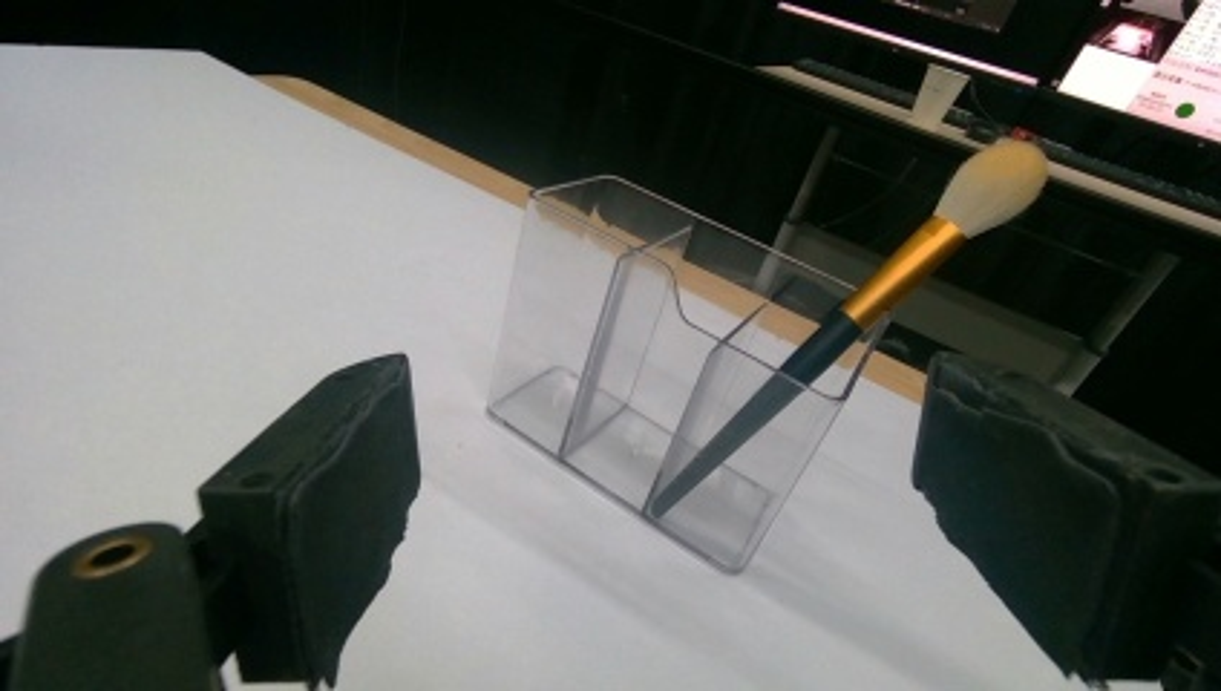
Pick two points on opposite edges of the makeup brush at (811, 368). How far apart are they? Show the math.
Actual size ≈ 16.9 cm
Edge pixels: (683, 496), (1036, 144)
Size in pixels = sqrt((1036 - 683)^2 + (496 - 144)^2) = 499 px
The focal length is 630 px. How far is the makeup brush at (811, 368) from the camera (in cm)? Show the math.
Depth = focal length * actual size / size in pixels = 630 * 16.9 / 499 = 21.3 cm
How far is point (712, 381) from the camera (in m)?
0.208
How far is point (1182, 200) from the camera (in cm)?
118.3
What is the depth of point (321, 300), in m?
0.315
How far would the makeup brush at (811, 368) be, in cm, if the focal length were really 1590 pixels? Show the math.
Depth = focal length * actual size / size in pixels = 1590 * 16.9 / 499 = 53.8 cm
